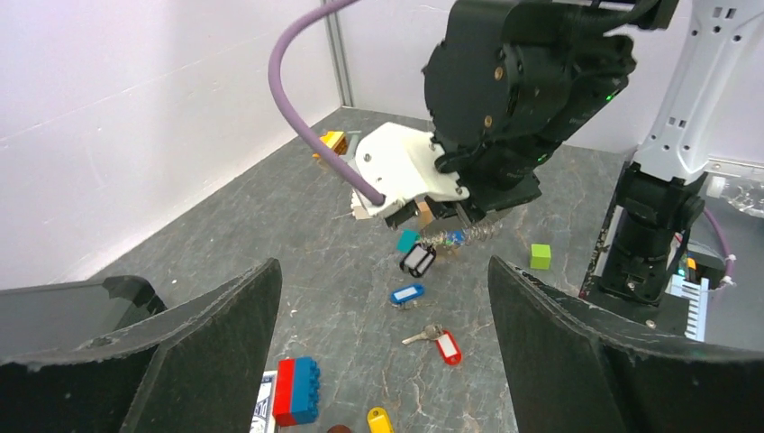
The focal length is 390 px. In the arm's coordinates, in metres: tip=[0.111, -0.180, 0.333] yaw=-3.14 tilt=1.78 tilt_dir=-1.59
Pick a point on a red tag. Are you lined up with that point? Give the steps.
Red tag: pixel (447, 343)
Going straight down, the gripper lands: below the image
Offset right in the image ≈ 0.035 m
Offset up in the image ≈ 0.172 m
Image right, in the arm's axes = (cos(yaw), sin(yaw)) = (cos(-3.14), sin(-3.14)) = (-1.000, -0.002)
Image up, in the arm's axes = (-sin(yaw), cos(yaw)) = (0.002, -1.000)
Move = offset right × image right + offset up × image up = 0.035 × (-1.000, -0.002) + 0.172 × (0.002, -1.000) = (-0.035, -0.172) m
Target = tip + move = (0.111, -0.180) + (-0.035, -0.172) = (0.076, -0.352) m
Distance to move = √((-0.035)² + (-0.172)²) = 0.176 m
Lined up (within 0.02 m)? 0.176 ≥ 0.02, so no
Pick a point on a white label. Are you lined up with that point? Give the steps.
White label: pixel (406, 292)
Going straight down, the gripper lands: below the image
Offset right in the image ≈ -0.012 m
Offset up in the image ≈ 0.253 m
Image right, in the arm's axes = (cos(yaw), sin(yaw)) = (cos(-3.14), sin(-3.14)) = (-1.000, -0.002)
Image up, in the arm's axes = (-sin(yaw), cos(yaw)) = (0.002, -1.000)
Move = offset right × image right + offset up × image up = -0.012 × (-1.000, -0.002) + 0.253 × (0.002, -1.000) = (0.013, -0.253) m
Target = tip + move = (0.111, -0.180) + (0.013, -0.253) = (0.124, -0.433) m
Distance to move = √(0.013² + (-0.253)²) = 0.253 m
Lined up (within 0.02 m)? 0.253 ≥ 0.02, so no
